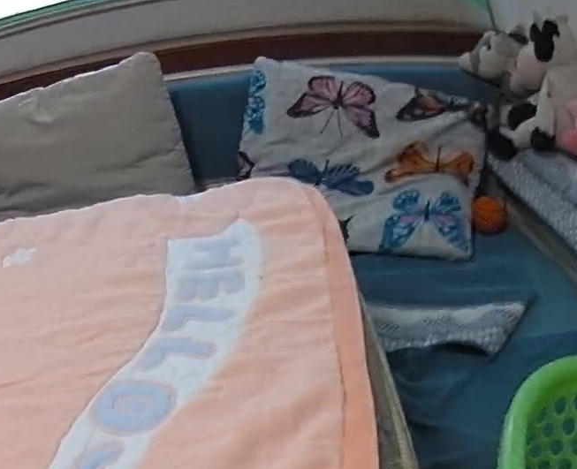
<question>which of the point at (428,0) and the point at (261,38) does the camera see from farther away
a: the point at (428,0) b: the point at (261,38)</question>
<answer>a: the point at (428,0)</answer>
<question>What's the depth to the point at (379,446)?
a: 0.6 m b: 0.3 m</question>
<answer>b: 0.3 m</answer>
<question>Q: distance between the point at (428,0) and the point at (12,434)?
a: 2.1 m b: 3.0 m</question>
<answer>a: 2.1 m</answer>
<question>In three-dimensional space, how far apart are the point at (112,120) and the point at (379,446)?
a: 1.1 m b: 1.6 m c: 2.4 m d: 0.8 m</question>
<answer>a: 1.1 m</answer>
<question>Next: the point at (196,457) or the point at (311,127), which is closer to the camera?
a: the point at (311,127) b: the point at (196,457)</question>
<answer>b: the point at (196,457)</answer>
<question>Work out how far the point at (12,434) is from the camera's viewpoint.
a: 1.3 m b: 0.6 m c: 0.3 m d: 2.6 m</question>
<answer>c: 0.3 m</answer>
